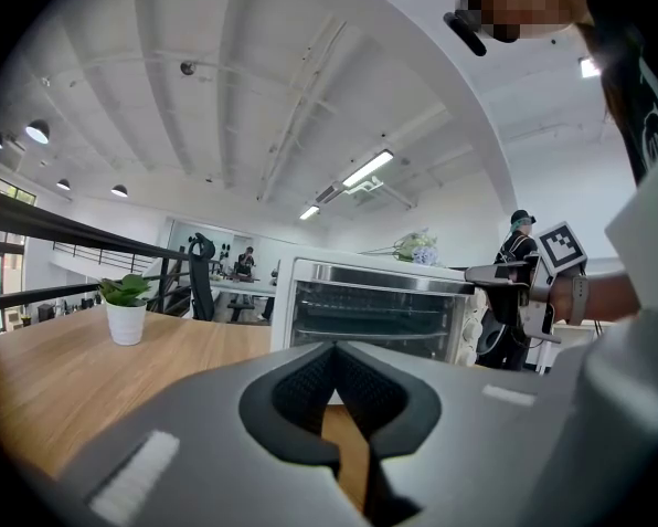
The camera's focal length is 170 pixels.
Q1. What's the distance from my viewpoint to the spot at (364,212)? (Unit: m)
A1. 5.05 m

Q2. What's the distance from my viewpoint to the spot at (410,169)? (Unit: m)
A2. 2.83 m

Q3. What's the distance from my viewpoint to the spot at (347,161)? (Unit: m)
A3. 3.27 m

Q4. What's the distance from my viewpoint to the spot at (418,172)? (Unit: m)
A4. 2.82 m

Q5. What's the distance from my viewpoint to the spot at (383,136)? (Unit: m)
A5. 2.39 m

